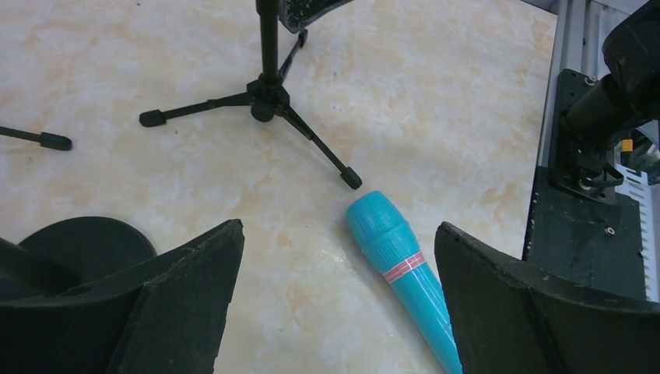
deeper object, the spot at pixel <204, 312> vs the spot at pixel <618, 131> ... the spot at pixel <618, 131>
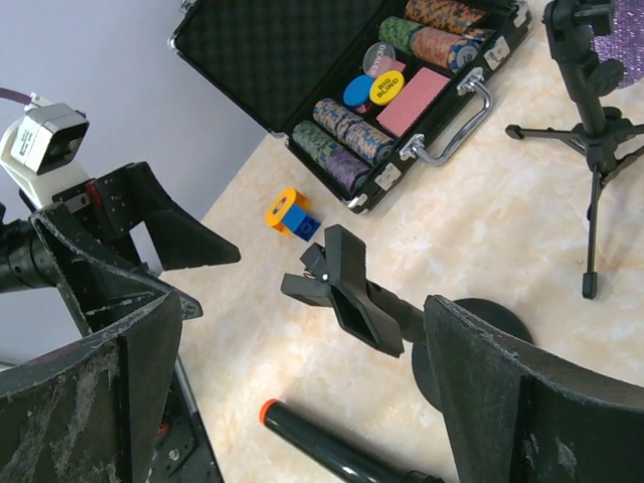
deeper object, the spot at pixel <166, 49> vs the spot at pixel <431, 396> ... the spot at pixel <166, 49>
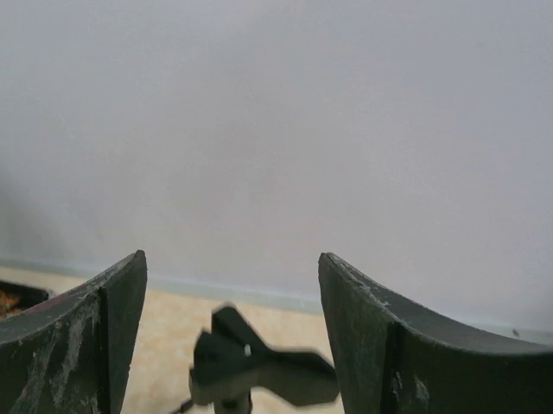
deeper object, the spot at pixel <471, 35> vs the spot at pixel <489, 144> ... the spot at pixel <489, 144>
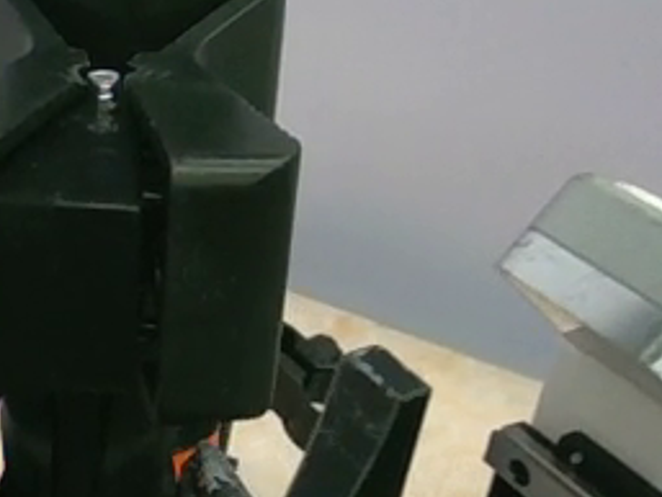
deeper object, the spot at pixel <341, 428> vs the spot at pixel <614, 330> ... the spot at pixel <341, 428>
